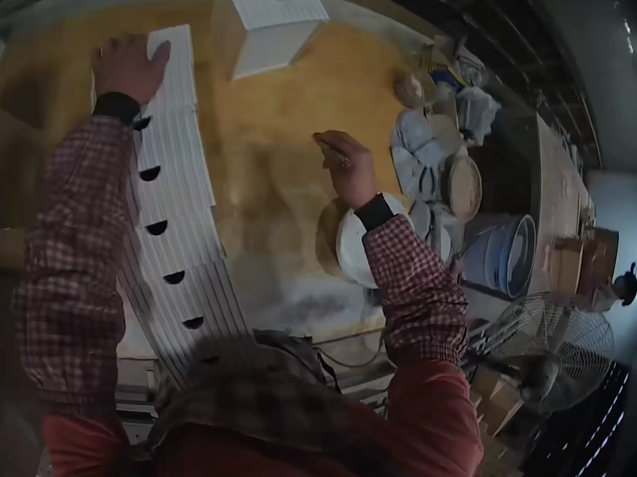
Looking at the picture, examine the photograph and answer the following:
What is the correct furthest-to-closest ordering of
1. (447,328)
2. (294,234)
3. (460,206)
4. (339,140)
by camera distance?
(460,206) > (294,234) > (339,140) > (447,328)

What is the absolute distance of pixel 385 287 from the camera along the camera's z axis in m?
0.36

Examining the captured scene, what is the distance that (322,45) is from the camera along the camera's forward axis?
49.1cm

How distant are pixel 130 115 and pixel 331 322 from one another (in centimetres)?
56.2

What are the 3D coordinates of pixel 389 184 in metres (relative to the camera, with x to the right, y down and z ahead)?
(0.168, -0.125, 0.599)

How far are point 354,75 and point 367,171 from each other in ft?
1.14

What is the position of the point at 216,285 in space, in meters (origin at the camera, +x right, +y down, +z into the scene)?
(-0.122, 0.058, 0.301)

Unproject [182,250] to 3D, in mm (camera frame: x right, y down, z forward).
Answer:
(-157, 15, 278)

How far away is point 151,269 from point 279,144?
1.086 feet

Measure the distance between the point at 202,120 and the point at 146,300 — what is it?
33.7 cm

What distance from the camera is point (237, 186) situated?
469 millimetres

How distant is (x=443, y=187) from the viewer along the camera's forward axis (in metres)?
0.66

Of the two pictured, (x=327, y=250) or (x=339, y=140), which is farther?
(x=327, y=250)

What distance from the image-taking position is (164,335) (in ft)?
0.91

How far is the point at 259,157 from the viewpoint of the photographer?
471mm

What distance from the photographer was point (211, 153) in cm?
44.1

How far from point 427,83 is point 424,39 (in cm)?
20.2

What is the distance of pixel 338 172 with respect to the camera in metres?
0.34

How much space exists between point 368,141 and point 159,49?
0.46 meters

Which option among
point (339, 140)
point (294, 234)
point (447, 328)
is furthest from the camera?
point (294, 234)

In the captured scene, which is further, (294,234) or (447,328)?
(294,234)

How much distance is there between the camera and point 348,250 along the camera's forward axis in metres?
0.53

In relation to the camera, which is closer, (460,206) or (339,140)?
(339,140)
